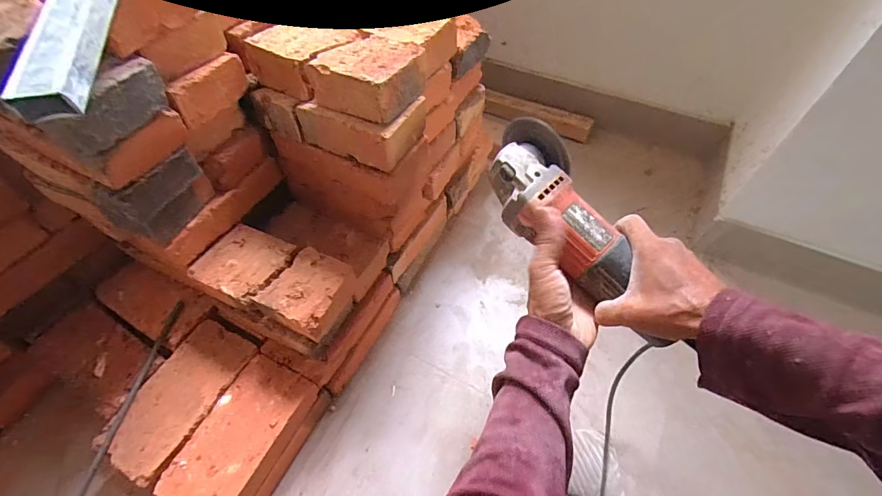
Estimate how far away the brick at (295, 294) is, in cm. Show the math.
Endpoints: (341, 261), (280, 324)
Real size ≈ 11.7 cm
Size in the image = √((341 - 280)² + (324 - 261)²) = 88 px
Focal length ≈ 410 px
Depth = focal length × real size / size in the image = 410 × 11.7 / 88 = 54.5 cm
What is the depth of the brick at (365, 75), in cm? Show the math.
Endpoints: (306, 77), (427, 77)
Real size ≈ 13.9 cm
Size in the image = 427 - 306 = 121 px
Depth = focal length × real size / size in the image = 410 × 13.9 / 121 = 47.1 cm
